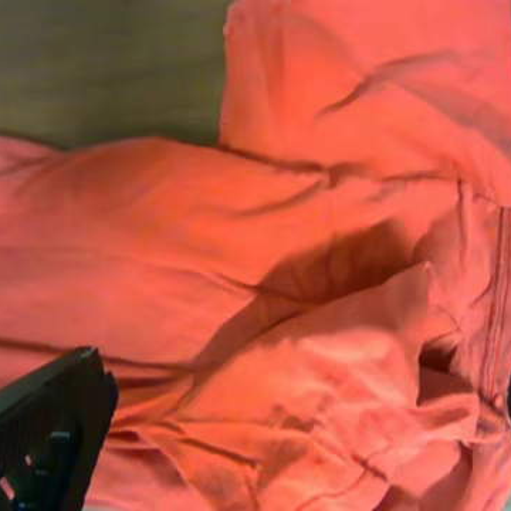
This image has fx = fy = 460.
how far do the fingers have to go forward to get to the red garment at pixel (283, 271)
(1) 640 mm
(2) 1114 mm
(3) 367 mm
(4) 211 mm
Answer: (4)
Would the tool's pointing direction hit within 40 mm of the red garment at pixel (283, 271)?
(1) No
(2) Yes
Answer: (1)
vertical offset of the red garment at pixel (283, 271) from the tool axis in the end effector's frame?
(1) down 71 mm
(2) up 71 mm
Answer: (1)
